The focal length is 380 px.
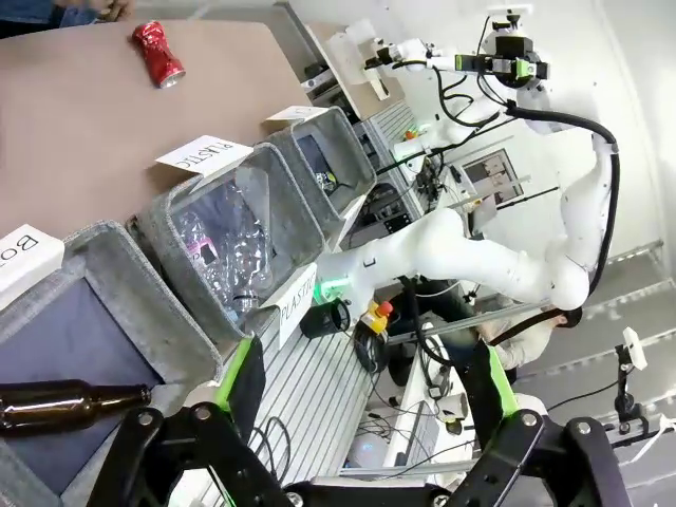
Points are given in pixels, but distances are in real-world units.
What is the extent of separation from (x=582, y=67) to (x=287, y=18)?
8.532 ft

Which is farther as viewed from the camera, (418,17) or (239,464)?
(418,17)

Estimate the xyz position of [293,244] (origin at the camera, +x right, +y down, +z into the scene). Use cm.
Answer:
(-8.5, -2.7, 70.8)

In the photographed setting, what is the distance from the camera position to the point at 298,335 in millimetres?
918

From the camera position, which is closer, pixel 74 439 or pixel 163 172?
pixel 74 439

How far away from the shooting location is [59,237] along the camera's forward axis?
0.383 m

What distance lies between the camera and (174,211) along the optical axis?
1.758 ft

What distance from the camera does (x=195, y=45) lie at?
2.241 feet

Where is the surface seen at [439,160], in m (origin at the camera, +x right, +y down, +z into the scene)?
(0.715, -0.703, 2.595)

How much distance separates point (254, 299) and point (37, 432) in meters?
0.397

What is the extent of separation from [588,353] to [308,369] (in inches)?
106.88

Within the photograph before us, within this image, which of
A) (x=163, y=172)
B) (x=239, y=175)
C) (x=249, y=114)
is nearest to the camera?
(x=163, y=172)

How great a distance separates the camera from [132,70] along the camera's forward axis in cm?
53.2

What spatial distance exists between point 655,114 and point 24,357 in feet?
12.207

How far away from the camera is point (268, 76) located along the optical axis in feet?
2.907

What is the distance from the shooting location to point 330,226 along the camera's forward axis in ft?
2.515

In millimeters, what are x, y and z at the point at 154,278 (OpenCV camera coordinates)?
(-200, 21, 384)

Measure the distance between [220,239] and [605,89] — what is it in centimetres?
324.0

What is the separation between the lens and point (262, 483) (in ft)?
0.245

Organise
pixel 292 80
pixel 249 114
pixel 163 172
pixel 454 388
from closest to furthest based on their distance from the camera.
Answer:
pixel 163 172 → pixel 249 114 → pixel 292 80 → pixel 454 388

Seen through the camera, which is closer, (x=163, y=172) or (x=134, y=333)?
(x=134, y=333)

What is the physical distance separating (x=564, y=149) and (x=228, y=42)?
289.2 centimetres

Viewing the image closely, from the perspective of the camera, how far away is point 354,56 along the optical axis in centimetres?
189.4
